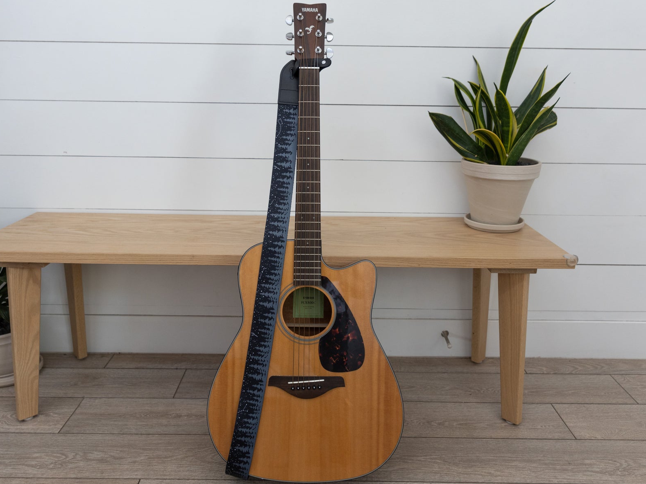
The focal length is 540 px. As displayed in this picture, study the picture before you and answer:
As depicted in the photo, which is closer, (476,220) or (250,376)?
(250,376)

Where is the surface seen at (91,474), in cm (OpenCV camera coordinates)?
(-60, 60, 138)

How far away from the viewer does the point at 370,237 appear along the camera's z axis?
163cm

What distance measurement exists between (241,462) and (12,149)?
50.8 inches

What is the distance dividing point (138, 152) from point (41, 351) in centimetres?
86

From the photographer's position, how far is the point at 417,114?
5.92ft

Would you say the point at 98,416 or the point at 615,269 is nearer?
the point at 98,416

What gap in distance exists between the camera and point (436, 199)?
1.88 meters

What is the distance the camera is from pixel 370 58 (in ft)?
5.74

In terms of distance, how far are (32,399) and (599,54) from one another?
81.2 inches

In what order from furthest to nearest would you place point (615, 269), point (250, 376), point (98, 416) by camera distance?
point (615, 269) > point (98, 416) > point (250, 376)

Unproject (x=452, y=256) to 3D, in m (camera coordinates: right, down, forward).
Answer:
(0.35, 0.04, 1.46)

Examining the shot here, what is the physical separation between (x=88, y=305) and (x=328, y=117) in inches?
43.6

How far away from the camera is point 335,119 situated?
179cm

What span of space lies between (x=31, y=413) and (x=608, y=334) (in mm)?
1985

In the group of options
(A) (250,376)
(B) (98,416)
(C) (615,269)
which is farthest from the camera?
(C) (615,269)

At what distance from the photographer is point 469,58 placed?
1.76 m

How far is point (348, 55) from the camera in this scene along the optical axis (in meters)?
1.74

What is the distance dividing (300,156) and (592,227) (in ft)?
3.84

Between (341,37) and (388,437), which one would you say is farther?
(341,37)

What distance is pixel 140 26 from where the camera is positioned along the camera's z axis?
5.62 ft

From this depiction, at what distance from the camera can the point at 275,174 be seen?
1.32m

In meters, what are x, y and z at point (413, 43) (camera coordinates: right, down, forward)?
(0.29, -0.63, 1.75)
